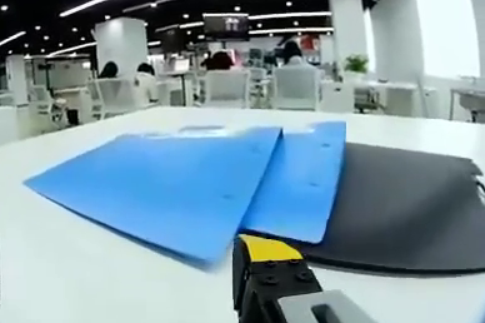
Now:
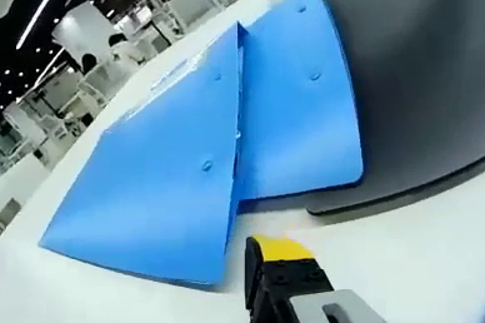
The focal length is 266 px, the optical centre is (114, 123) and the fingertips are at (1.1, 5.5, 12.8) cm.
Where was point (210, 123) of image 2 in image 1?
[236, 174]
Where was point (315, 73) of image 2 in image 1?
[315, 182]
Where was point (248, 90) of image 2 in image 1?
[268, 171]
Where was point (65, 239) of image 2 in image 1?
[54, 188]
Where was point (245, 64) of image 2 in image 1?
[273, 155]
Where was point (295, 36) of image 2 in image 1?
[311, 158]
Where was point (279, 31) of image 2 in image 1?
[302, 149]
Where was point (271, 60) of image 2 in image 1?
[288, 162]
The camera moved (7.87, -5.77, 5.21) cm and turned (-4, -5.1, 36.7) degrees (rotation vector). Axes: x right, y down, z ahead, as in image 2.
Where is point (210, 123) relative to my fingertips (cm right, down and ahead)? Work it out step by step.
Same point in image 1: (236, 174)
Lens distortion: significant, but it mostly cancels in the depth
Corrected for the turn = (236, 174) rotated by (4, 5.1, -36.7) degrees = (265, 64)
Disparity in y = 64 - 123 = -59 px
Pixels from centre = 64 - 123 = -59 px
Depth = (focal length * move down - pixels from centre * move ahead) / disparity = (266 * (-5.77) - (-59) * 5.21) / (-59) = (-1534.82 - (-307.39)) / (-59) = -1227.43 / (-59) = 20.8 cm
Right of the camera: about 7.8 cm
Down from the camera: about 0.0 cm
From the fingertips = (right, down, depth) - fingertips = (7.8, 0.0, 20.8) - (1.1, 5.5, 12.8) = (6.7, -5.5, 8.0) cm
Would closing now pinch that exact spot? no
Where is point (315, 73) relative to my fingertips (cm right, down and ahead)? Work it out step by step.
Same point in image 1: (315, 182)
Lens distortion: too large to triangulate
Depth by eye: about 13.9 cm
Right of the camera: about 13.5 cm
Down from the camera: about -3.4 cm
From the fingertips = (right, down, depth) - fingertips = (13.5, -3.4, 13.9) - (1.1, 5.5, 12.8) = (12.4, -8.9, 1.1) cm
Would closing now pinch that exact spot? no
